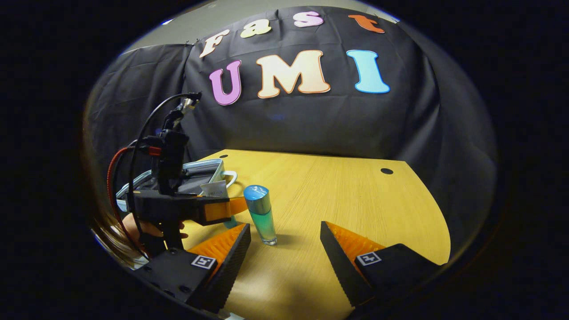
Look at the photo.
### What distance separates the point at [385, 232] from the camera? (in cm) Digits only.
22.6

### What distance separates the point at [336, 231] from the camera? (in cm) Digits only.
11.9

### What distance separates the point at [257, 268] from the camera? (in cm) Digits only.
19.5

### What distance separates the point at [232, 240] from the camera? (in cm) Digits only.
10.6

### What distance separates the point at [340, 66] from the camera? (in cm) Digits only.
47.7

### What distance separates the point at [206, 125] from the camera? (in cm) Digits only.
89.5

